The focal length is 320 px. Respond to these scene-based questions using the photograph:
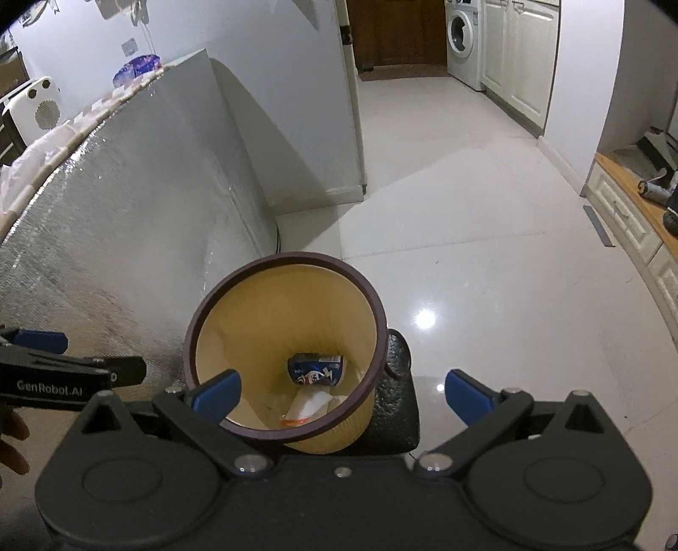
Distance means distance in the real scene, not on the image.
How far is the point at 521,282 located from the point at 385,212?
0.571 meters

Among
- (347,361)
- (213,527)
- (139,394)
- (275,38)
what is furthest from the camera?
(275,38)

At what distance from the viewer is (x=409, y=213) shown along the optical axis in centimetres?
117.9

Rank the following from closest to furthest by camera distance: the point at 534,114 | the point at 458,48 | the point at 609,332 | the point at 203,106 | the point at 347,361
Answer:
the point at 347,361, the point at 203,106, the point at 609,332, the point at 534,114, the point at 458,48

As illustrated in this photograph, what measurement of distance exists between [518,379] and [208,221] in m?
0.886

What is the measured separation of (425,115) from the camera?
5.539ft

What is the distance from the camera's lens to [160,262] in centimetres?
46.0

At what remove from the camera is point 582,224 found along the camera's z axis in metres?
1.040

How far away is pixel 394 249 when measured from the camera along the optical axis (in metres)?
1.081

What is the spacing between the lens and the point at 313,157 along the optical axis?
1080mm

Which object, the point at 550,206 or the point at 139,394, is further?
the point at 550,206

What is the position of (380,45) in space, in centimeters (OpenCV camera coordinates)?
(31.9, -228.5, 223.2)

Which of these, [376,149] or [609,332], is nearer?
[609,332]

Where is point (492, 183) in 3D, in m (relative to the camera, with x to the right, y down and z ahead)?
(0.652, -0.495, 1.238)

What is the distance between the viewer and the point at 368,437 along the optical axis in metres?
0.510

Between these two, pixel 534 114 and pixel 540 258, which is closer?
pixel 540 258

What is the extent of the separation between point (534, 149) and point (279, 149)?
1.357m

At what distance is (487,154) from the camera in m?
1.380

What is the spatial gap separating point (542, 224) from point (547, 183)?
0.334 metres

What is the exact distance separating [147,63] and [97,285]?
2.090 ft

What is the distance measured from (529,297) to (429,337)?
0.373 metres

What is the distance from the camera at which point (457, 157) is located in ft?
4.522

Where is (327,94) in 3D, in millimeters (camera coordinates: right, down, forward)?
(-60, -656, 886)
